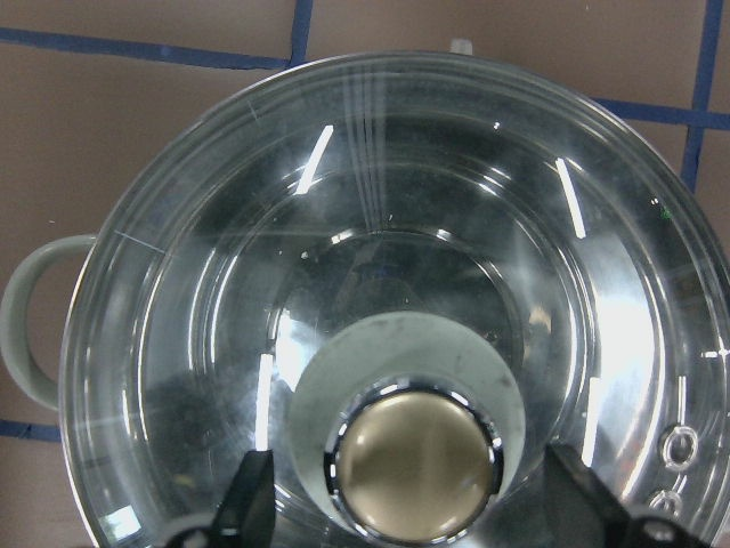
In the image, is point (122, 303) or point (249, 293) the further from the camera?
point (249, 293)

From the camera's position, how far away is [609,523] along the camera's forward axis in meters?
0.111

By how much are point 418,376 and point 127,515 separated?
5.10 inches

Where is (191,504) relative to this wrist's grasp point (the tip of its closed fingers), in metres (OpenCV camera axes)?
(-0.079, 0.031, 0.043)

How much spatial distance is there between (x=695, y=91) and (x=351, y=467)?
1.019 ft

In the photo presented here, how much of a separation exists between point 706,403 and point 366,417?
13.8 centimetres

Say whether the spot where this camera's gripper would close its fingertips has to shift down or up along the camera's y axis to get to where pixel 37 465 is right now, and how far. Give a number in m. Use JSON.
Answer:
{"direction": "down", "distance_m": 0.061}

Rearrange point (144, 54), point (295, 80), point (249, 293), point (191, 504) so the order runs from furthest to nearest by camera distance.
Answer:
1. point (144, 54)
2. point (249, 293)
3. point (191, 504)
4. point (295, 80)

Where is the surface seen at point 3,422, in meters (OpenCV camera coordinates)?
(-0.224, 0.092, 0.324)

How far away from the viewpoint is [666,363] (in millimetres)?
197

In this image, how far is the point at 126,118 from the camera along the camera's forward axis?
314 mm

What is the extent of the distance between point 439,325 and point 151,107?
24.7cm

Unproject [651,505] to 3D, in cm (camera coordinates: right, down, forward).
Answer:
(10.4, 8.5, 19.4)

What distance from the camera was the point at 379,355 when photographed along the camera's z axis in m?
0.147

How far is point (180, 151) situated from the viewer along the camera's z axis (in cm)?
17.9

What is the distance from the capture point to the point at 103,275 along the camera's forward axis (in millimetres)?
184

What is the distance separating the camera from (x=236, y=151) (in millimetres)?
188

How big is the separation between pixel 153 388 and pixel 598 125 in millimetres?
187

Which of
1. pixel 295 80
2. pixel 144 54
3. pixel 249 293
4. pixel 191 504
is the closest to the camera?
pixel 295 80

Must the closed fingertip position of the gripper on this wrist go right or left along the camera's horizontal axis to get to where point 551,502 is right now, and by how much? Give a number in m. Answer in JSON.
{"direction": "right", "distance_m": 0.038}

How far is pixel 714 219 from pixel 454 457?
27.6 cm

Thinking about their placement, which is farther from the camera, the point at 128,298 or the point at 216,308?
the point at 216,308

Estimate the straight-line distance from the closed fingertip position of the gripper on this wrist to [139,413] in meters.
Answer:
0.105

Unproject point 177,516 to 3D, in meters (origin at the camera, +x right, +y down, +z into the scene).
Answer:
(-0.071, 0.091, 0.199)

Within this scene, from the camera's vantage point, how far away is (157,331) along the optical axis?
20.3cm

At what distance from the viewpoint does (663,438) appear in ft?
0.639
